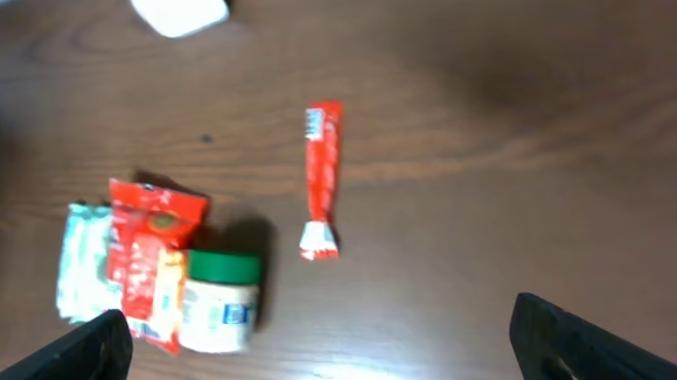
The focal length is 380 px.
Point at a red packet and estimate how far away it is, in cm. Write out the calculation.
Location: (318, 245)
Endpoints: (318, 259), (322, 102)
Span in pixels = √((322 − 318)² + (259 − 102)²) = 157 px
Real span ≈ 15.5 cm
Distance from the camera = focal length × real span ÷ span in pixels = 380 × 15.5 ÷ 157 = 37.5 cm
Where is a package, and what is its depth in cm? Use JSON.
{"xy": [89, 295], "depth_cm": 40.5}
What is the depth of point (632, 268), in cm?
28.2
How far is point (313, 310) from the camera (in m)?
0.35
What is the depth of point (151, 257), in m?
0.38
